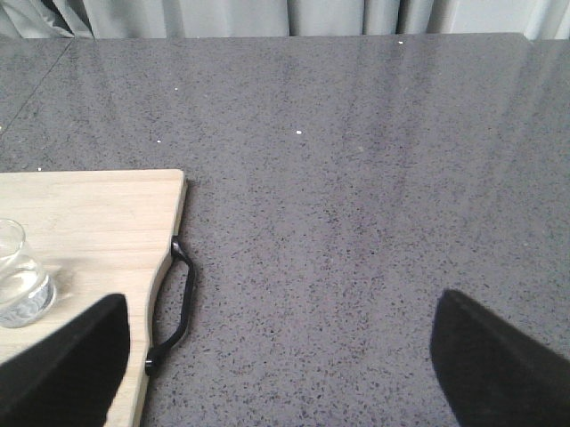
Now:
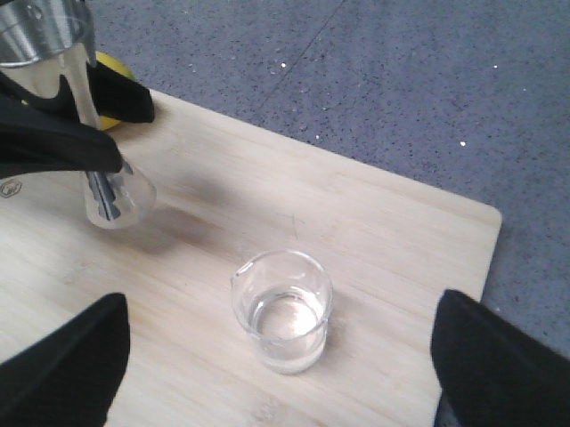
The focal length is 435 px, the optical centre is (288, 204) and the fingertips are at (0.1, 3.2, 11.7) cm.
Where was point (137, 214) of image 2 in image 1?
out of view
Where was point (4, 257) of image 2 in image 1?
out of view
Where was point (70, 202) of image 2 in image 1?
out of view
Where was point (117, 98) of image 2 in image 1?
out of view
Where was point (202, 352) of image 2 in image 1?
out of view
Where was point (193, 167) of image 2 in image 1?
out of view
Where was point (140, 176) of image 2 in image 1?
out of view
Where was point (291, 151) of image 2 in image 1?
[10, 181]
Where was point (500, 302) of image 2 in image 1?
[196, 226]
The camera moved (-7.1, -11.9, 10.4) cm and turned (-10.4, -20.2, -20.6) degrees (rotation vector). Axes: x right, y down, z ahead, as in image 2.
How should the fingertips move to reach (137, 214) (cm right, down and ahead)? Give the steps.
Same point in image 1: out of view, so can't triangulate
Estimated depth ~ 25.9 cm
Right of the camera = (x - centre x) * depth / focal length = (137 - 288) * 25.9 / 435 = -9.0 cm
Down from the camera = (y - centre y) * depth / focal length = (214 - 204) * 25.9 / 435 = 0.6 cm
From the fingertips = (right, down, depth) - fingertips = (-9.0, 0.6, 25.9) - (0.1, 3.2, 11.7) = (-9.1, -2.6, 14.2) cm
Would the fingertips close on that exact spot? no
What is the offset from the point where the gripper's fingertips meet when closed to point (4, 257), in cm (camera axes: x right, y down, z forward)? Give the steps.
Same point in image 1: out of view, so can't triangulate
Estimated depth ~ 29.3 cm
Right of the camera = (x - centre x) * depth / focal length = (4 - 288) * 29.3 / 435 = -19.1 cm
Down from the camera = (y - centre y) * depth / focal length = (257 - 204) * 29.3 / 435 = 3.6 cm
From the fingertips = (right, down, depth) - fingertips = (-19.1, 3.6, 29.3) - (0.1, 3.2, 11.7) = (-19.2, 0.4, 17.6) cm
Would the fingertips close on that exact spot? no
